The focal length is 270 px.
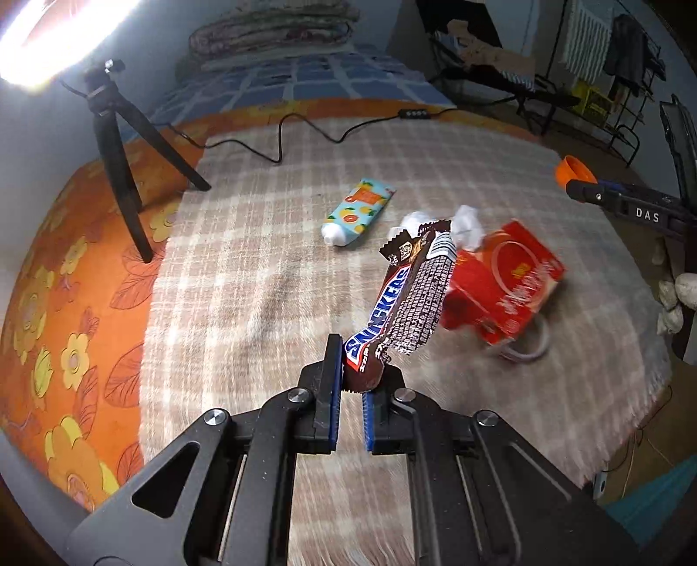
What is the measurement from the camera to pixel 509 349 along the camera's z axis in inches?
6.66

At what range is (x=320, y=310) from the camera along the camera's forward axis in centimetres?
19.5

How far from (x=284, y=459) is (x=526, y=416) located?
191 millimetres

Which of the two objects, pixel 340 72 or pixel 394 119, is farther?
pixel 340 72

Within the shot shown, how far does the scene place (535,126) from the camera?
127.4 cm

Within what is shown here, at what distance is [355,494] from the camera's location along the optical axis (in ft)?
0.417

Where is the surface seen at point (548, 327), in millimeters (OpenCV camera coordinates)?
(180, 47, 191)

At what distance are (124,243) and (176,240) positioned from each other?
9.6 centimetres

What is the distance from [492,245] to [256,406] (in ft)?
0.713

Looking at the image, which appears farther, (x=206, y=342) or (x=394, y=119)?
(x=394, y=119)

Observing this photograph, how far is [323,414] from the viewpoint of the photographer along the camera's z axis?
0.073 meters

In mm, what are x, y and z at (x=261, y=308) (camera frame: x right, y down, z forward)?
(-66, 25, 193)

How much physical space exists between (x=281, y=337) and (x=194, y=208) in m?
0.183

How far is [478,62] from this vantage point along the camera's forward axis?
0.871 m

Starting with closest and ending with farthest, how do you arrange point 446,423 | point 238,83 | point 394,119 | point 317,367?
point 446,423 → point 317,367 → point 394,119 → point 238,83

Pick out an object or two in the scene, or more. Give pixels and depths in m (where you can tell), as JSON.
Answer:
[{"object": "checked blanket", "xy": [262, 270], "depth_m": 0.212}, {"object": "tripod", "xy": [118, 166]}, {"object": "red carton", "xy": [505, 283], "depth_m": 0.174}, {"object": "patterned tube", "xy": [357, 213], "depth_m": 0.238}]

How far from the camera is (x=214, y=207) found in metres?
0.253

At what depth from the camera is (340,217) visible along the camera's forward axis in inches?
9.26
